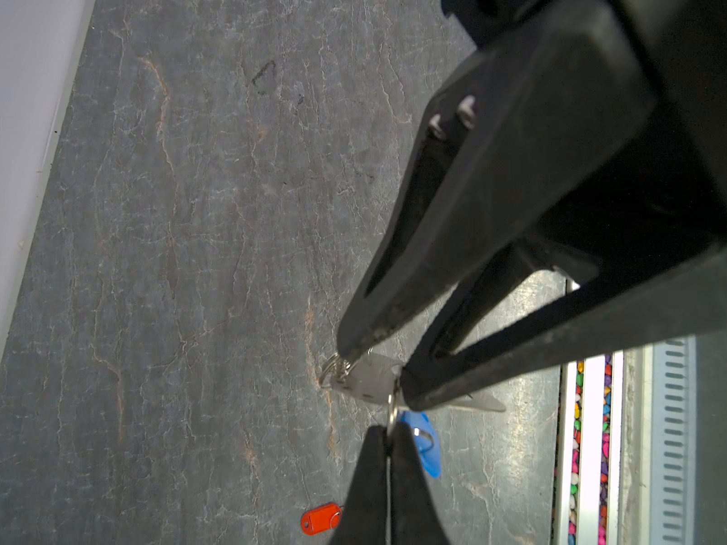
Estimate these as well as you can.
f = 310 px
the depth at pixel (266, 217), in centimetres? Pixel (266, 217) sits about 40.4 cm away.
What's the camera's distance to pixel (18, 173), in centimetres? I'd say 45.5 cm.
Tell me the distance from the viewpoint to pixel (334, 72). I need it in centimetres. The camera is 41.3 cm from pixel (334, 72).
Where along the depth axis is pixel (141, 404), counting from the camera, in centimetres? Approximately 40.2 cm.
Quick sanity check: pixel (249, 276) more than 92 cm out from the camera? Nope.
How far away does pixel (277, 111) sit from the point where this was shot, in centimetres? The depth is 41.9 cm.
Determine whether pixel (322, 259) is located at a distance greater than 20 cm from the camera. Yep.
